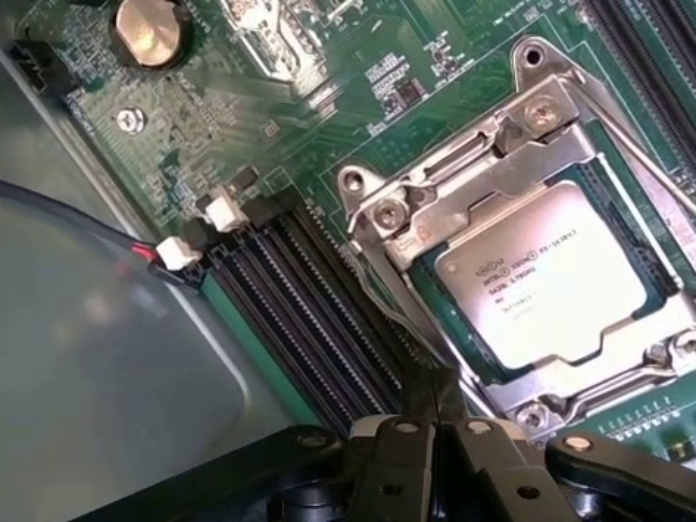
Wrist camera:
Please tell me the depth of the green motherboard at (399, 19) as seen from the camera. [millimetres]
143
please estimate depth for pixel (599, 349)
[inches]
5.8
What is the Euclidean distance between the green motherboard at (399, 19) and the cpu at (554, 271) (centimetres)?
7.5
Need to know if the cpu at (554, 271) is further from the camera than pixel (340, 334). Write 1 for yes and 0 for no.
0
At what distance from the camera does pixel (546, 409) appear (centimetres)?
16.0
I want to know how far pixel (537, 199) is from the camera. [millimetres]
140
